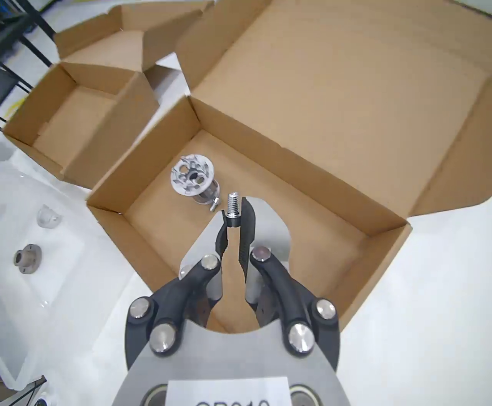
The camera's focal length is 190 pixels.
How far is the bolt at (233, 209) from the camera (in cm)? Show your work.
True span ≈ 2.2 cm
Edge pixels: (233, 192), (233, 227)
Span in the image = 227 − 192 = 35 px
Depth = focal length × true span / span in the image = 190 × 2.2 / 35 = 11.9 cm
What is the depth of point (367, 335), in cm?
19.1
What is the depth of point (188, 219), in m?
0.268
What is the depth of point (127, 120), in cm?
31.7
